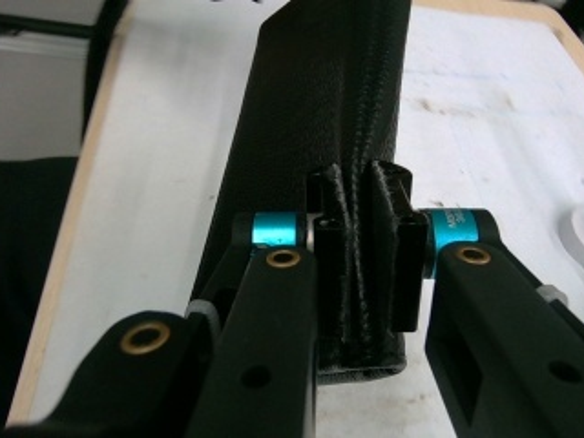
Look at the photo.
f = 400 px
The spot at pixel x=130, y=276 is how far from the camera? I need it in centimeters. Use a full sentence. Seen from the camera, the spot at pixel x=130, y=276 lies at a depth of 24.8 centimeters.
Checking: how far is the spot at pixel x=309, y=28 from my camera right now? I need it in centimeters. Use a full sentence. From the lens, the spot at pixel x=309, y=28 is about 17.8 centimeters away.
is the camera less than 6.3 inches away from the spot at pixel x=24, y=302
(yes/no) No
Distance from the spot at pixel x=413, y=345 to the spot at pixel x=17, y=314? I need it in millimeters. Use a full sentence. Measured in 3D, the distance from the spot at pixel x=17, y=314 to the spot at pixel x=413, y=345 is 303 millimeters.
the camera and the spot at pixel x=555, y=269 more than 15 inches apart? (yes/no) No
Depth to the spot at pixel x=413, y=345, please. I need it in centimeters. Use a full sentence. The camera is separated from the spot at pixel x=413, y=345 by 24.1 centimeters.
